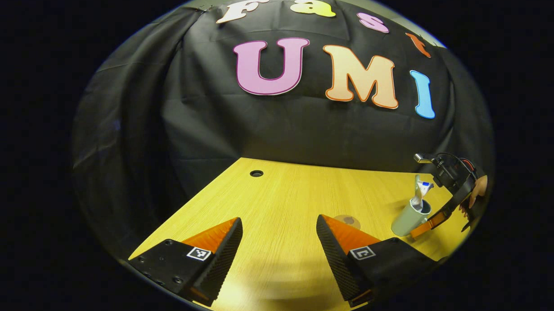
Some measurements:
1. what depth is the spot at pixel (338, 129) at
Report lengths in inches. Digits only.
21.7
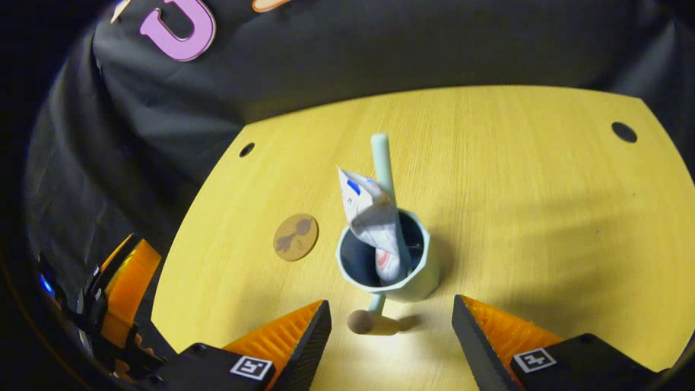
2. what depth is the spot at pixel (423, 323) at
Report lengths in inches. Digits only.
8.3
